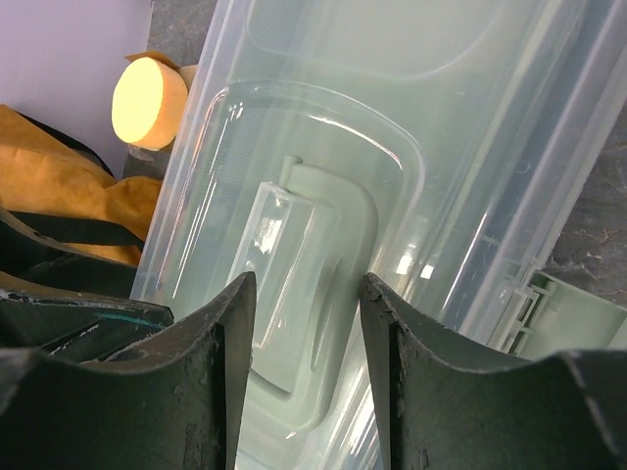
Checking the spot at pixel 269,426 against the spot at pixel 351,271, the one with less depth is the spot at pixel 351,271.
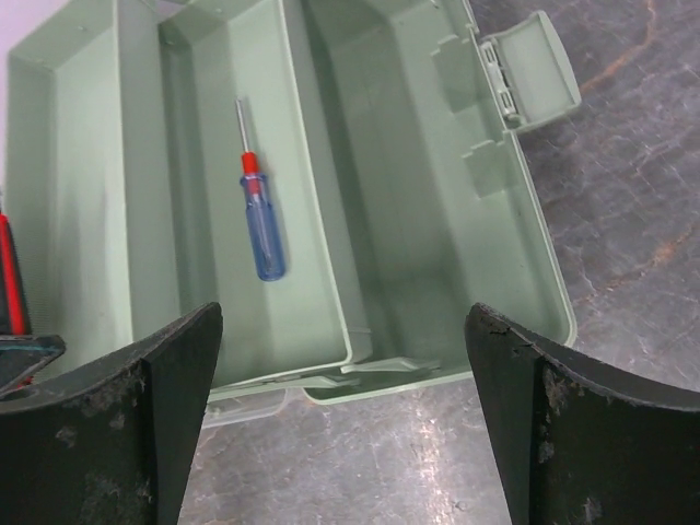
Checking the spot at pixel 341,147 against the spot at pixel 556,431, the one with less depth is the spot at pixel 556,431.
